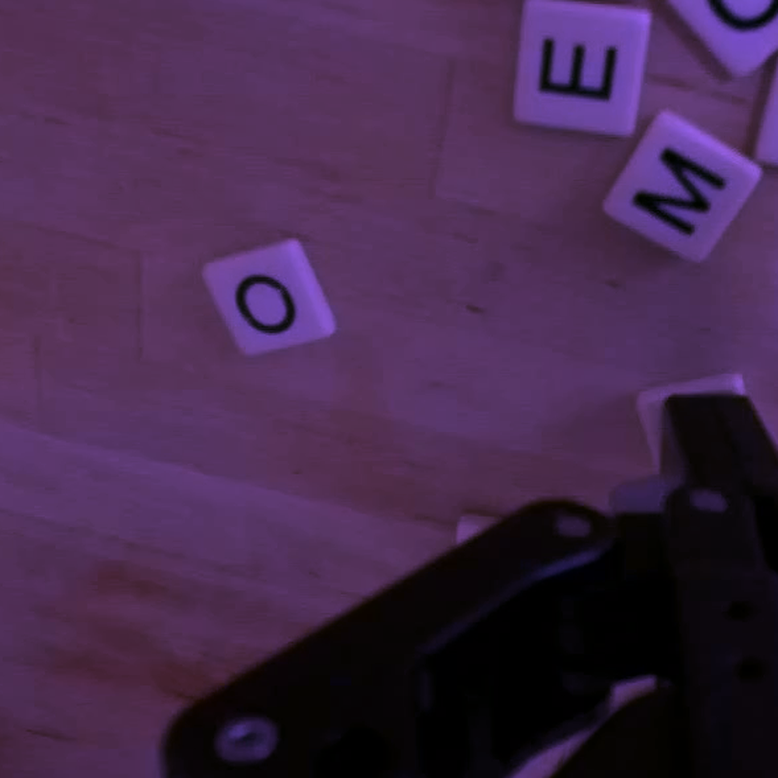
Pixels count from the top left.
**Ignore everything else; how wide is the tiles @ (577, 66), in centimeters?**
roughly 1.9 centimeters

